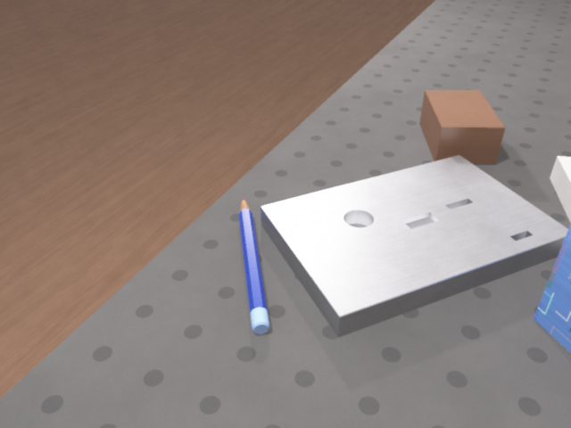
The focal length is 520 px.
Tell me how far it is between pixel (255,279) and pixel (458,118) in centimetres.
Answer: 23.2 centimetres
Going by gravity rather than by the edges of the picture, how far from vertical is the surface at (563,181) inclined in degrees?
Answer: 0°
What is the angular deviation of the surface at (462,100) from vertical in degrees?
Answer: 90°
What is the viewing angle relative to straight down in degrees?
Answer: 54°
